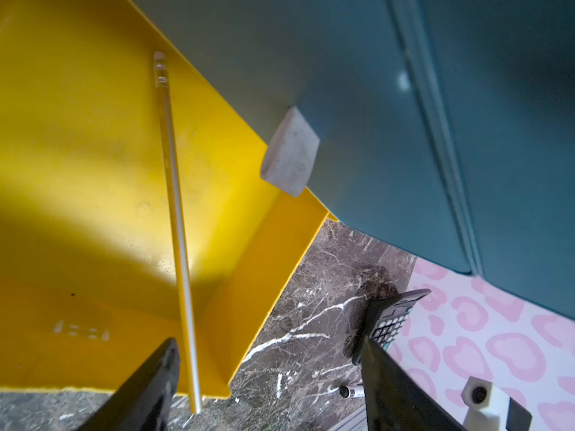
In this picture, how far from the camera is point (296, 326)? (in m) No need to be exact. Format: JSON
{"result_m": 0.30}
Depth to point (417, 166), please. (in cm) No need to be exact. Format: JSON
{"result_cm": 7}
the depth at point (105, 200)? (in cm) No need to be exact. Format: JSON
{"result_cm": 14}
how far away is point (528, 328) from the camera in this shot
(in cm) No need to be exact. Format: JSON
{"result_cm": 45}
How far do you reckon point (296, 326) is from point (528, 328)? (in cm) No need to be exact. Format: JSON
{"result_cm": 43}
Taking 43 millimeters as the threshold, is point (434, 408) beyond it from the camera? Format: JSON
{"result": true}
